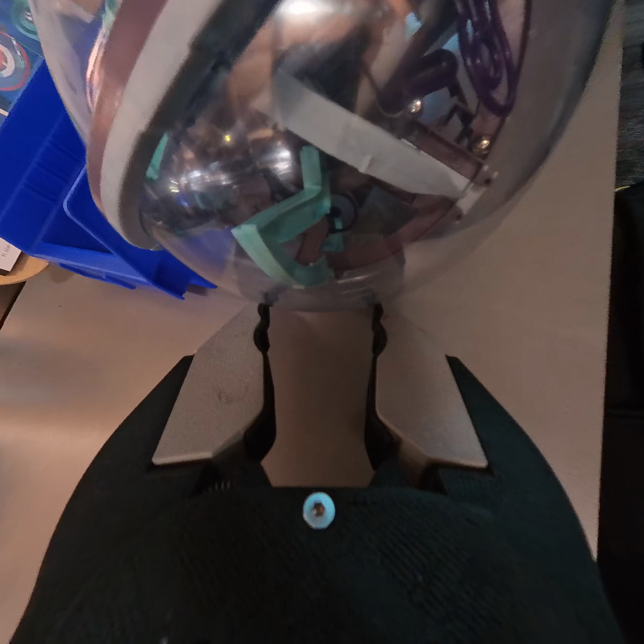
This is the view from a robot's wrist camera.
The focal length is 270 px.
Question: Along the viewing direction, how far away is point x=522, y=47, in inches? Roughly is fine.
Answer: about 2 in

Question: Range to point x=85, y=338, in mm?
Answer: about 268 mm

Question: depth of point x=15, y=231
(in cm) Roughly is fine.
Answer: about 24 cm

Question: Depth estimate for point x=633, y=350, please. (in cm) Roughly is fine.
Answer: about 21 cm

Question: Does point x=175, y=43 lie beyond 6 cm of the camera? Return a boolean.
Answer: false

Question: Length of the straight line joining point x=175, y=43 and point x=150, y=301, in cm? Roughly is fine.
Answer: about 25 cm

